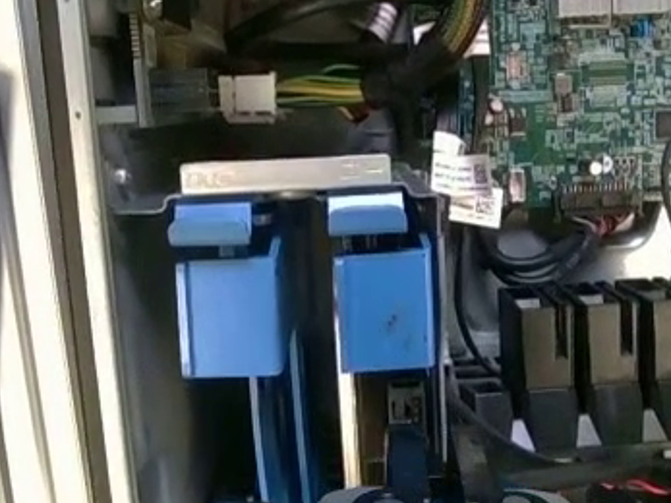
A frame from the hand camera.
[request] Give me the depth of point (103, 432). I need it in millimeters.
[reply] It's roughly 158 millimeters from the lens.
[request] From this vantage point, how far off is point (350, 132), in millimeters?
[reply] It's about 240 millimeters away.
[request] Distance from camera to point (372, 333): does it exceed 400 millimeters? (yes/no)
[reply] No
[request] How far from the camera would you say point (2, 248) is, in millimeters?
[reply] Looks like 331 millimeters.
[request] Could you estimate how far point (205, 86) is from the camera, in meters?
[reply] It's roughly 0.175 meters from the lens.
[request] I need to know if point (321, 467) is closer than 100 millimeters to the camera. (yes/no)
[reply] No
